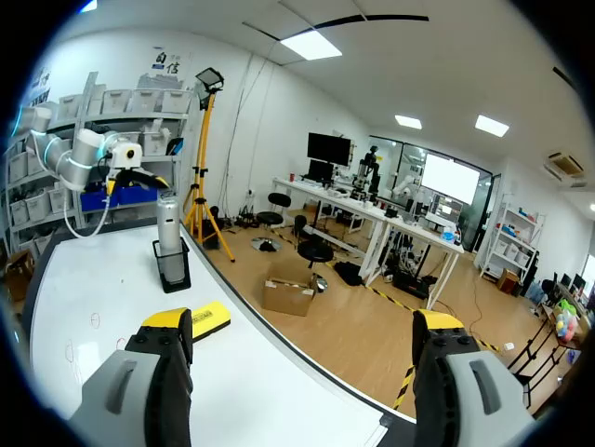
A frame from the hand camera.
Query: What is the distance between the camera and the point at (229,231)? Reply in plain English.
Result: The depth of the point at (229,231) is 2.515 m.
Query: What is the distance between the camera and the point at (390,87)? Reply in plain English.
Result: The depth of the point at (390,87) is 2.433 m.
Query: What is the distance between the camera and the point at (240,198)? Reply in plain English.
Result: The depth of the point at (240,198) is 2.897 m.
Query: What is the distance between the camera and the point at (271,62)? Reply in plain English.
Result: The depth of the point at (271,62) is 2.286 m.
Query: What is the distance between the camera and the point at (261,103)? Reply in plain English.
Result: The depth of the point at (261,103) is 2.521 m.
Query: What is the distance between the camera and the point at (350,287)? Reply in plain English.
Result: The depth of the point at (350,287) is 1.858 m.
